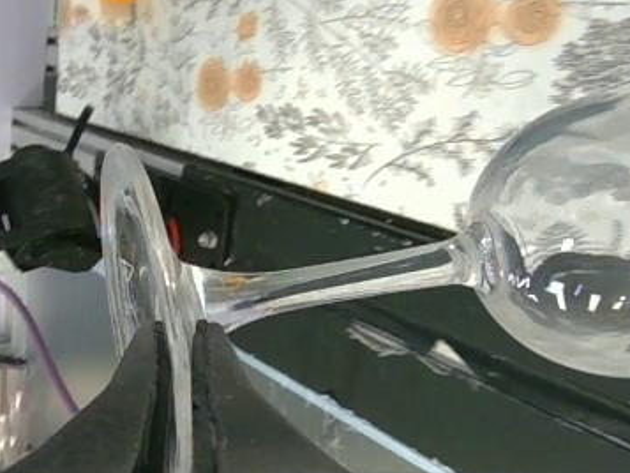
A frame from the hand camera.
point (607,426) distance to camera (cm) ... 38.6
point (239,96) depth (cm) ... 55.8
point (293,336) camera range (cm) ... 52.8
point (156,366) depth from viewpoint (cm) ... 11.5
